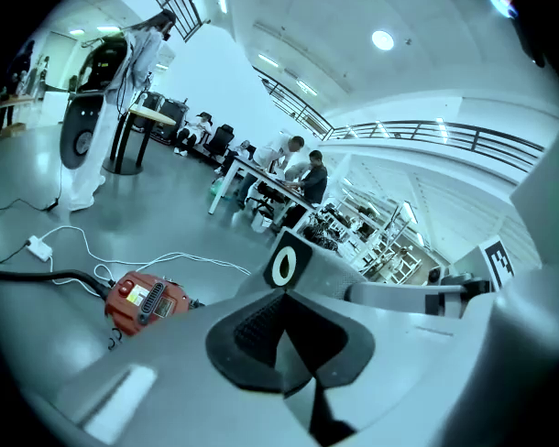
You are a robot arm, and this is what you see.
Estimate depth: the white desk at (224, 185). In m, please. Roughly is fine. 1.5 m
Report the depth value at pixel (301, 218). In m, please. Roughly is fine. 1.9 m
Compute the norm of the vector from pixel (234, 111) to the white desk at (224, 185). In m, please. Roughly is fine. 3.1 m
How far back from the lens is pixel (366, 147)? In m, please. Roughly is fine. 2.8 m
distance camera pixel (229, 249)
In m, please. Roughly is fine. 1.3 m
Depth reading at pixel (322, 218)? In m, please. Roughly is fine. 3.6 m
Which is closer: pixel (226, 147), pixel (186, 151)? Pixel (186, 151)
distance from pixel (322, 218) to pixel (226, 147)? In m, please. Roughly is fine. 3.2 m
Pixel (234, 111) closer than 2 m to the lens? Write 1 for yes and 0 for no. 0
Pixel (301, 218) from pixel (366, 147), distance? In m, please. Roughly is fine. 2.7 m
